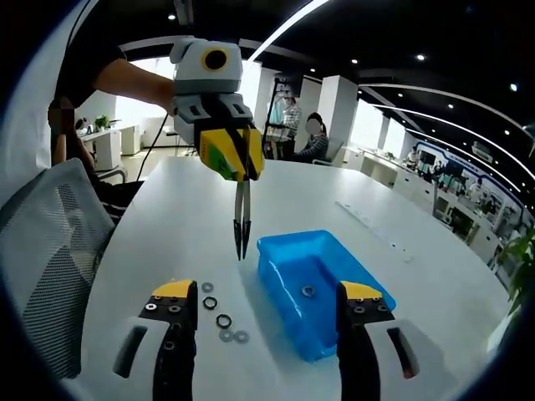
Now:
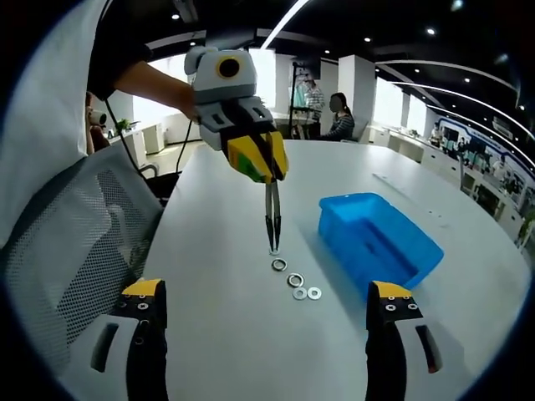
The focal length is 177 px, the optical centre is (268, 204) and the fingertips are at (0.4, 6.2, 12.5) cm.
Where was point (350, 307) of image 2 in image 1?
[278, 353]
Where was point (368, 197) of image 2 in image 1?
[318, 235]
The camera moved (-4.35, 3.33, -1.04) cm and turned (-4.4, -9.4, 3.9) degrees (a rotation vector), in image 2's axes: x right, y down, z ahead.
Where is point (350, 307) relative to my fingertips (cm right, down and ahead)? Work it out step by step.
Match in image 1: (278, 353)
Lens distortion: too large to triangulate
Depth by eye ≈ 15.1 cm
Right of the camera ≈ 8.8 cm
Down from the camera ≈ 11.0 cm
From the fingertips = (right, down, depth) - fingertips = (8.8, 11.0, 15.1) - (0.4, 6.2, 12.5) = (8.4, 4.8, 2.6) cm
Would closing now pinch that exact spot? no
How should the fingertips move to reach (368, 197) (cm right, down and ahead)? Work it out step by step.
Match in image 1: (318, 235)
Lens distortion: too large to triangulate
Depth by eye ≈ 26.4 cm
Right of the camera ≈ 16.7 cm
Down from the camera ≈ -1.1 cm
From the fingertips = (right, down, depth) - fingertips = (16.7, -1.1, 26.4) - (0.4, 6.2, 12.5) = (16.3, -7.3, 13.9) cm
Would closing now pinch that exact spot? no
